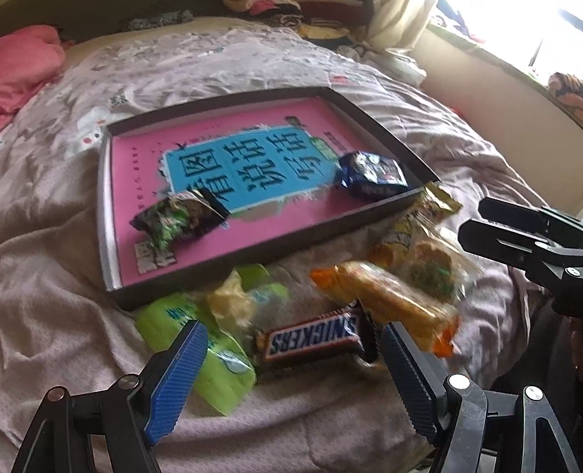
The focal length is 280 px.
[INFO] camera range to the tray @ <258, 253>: 18 centimeters
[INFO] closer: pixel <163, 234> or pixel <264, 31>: pixel <163, 234>
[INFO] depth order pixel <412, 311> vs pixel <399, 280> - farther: pixel <399, 280>
